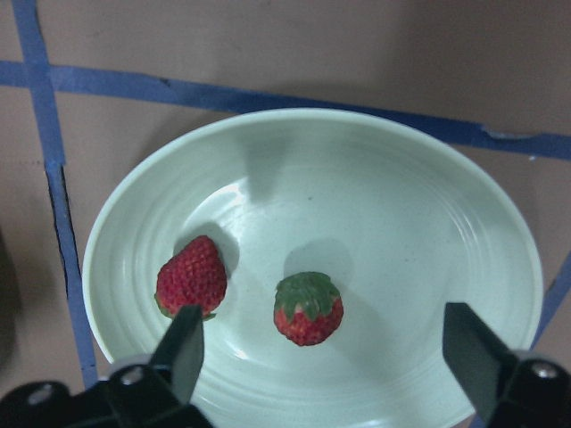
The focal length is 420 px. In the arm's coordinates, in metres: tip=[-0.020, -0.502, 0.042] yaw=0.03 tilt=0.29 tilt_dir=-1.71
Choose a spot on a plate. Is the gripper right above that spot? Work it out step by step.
Plate: pixel (351, 196)
Spot straight below the gripper: (322, 262)
Offset right in the image ≈ 0.011 m
Offset up in the image ≈ 0.034 m
Image right, in the arm's axes = (cos(yaw), sin(yaw)) = (cos(0.03), sin(0.03)) = (1.000, 0.030)
Image up, in the arm's axes = (-sin(yaw), cos(yaw)) = (-0.030, 1.000)
Move = offset right × image right + offset up × image up = 0.011 × (1.000, 0.030) + 0.034 × (-0.030, 1.000) = (0.010, 0.034) m
Goal = tip + move = (-0.020, -0.502) + (0.010, 0.034) = (-0.010, -0.468) m
Length of the move = √(0.010² + 0.034²) = 0.035 m
Lined up (within 0.02 m)? 0.035 ≥ 0.02, so no
